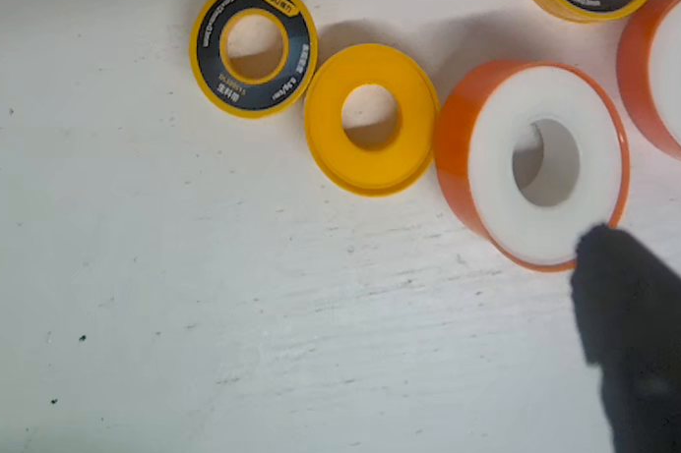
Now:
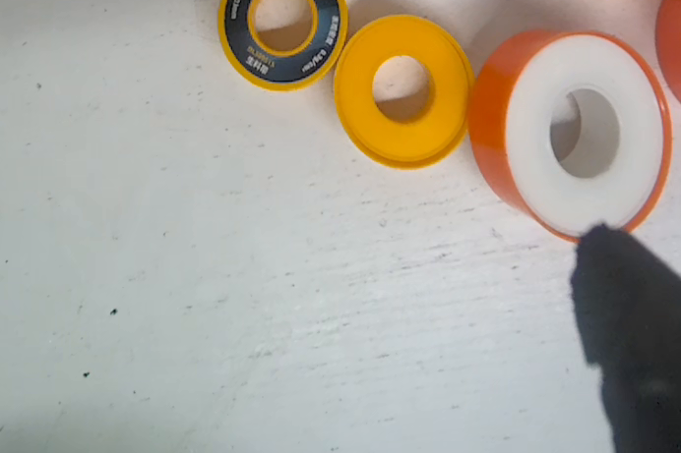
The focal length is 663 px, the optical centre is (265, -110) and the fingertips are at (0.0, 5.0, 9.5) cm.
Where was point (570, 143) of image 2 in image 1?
[532, 172]
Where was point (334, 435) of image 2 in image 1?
out of view
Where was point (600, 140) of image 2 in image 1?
[561, 168]
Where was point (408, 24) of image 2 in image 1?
[377, 52]
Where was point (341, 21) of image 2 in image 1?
[312, 49]
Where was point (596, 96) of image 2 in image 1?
[558, 126]
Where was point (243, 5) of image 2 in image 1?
[215, 32]
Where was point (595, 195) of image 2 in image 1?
[556, 222]
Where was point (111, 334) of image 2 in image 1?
[80, 360]
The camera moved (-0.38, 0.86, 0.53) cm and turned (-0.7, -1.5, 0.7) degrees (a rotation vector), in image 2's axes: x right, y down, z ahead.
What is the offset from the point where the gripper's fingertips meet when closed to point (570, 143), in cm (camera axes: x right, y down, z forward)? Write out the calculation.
In image 1: (532, 172)
Lens distortion: small, but non-square pixels can throw off triangulation
Depth by eye ≈ 26.9 cm
Right of the camera ≈ 12.4 cm
Down from the camera ≈ 9.6 cm
Offset = (right, down, depth) − fingertips = (12.4, 9.6, 26.9) − (0.0, 5.0, 9.5) = (12.4, 4.6, 17.4) cm
Is that point where the fingertips would close? no
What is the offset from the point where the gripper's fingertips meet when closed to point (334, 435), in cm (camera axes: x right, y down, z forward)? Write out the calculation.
In image 1: out of view, so can't triangulate
Depth by eye ≈ 26.1 cm
Right of the camera ≈ 2.7 cm
Down from the camera ≈ 20.2 cm
Offset = (right, down, depth) − fingertips = (2.7, 20.2, 26.1) − (0.0, 5.0, 9.5) = (2.7, 15.2, 16.6) cm
Is that point where the fingertips would close? no
